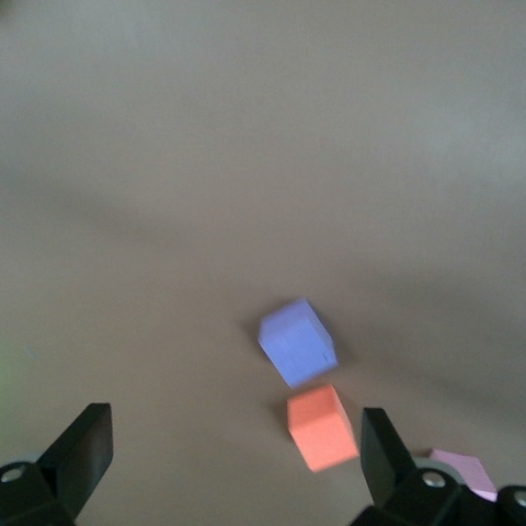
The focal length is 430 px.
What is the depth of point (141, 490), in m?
0.59
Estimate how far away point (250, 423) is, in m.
0.55
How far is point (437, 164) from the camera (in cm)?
43.8
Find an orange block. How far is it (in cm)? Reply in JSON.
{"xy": [318, 421], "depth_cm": 46.1}
